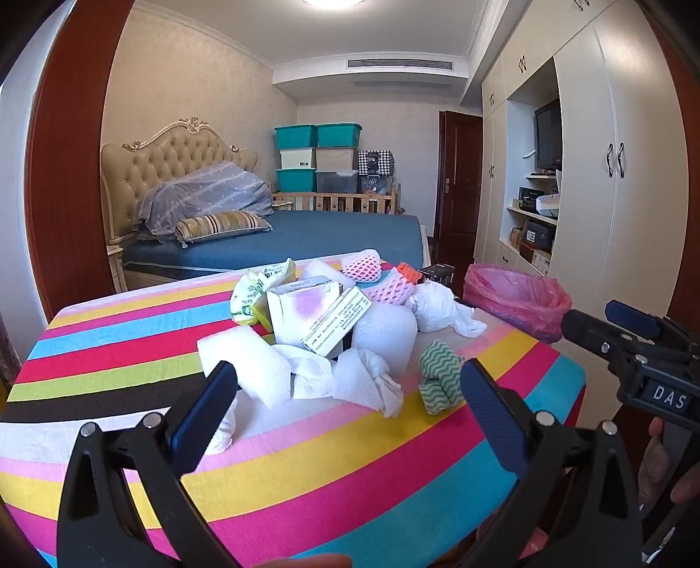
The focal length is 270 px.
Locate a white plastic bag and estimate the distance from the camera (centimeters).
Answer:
(442,306), 32.6 centimeters

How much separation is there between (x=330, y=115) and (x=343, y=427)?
464.0 centimetres

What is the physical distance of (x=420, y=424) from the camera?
0.704 feet

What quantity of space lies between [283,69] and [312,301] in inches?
164.71

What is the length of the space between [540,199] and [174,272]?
2.358 metres

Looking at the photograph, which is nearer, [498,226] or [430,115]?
[498,226]

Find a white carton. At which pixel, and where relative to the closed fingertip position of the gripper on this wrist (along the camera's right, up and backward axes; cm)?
(302, 315), offset (-4.7, 0.7, -13.5)

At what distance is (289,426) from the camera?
0.686ft

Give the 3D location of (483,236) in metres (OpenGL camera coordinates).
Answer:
(1.415, 0.541, -2.575)

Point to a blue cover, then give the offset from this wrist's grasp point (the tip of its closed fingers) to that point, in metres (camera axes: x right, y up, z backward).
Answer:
(306, 236), offset (-0.232, 0.311, -1.311)

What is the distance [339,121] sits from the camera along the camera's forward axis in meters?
3.791

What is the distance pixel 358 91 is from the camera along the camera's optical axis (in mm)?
3464

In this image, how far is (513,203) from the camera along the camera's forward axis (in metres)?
1.848

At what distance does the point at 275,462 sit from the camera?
0.573ft

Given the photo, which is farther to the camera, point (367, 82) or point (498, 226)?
point (367, 82)

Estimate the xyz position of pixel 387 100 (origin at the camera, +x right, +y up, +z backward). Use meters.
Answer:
(0.604, 2.949, -3.489)

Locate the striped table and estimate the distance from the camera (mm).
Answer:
(306, 472), 168 mm

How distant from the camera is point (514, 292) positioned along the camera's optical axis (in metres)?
0.572

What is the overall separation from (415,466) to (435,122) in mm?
4439

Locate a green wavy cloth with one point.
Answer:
(438, 380)

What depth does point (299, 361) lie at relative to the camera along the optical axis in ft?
0.782

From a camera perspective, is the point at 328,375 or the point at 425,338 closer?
the point at 328,375
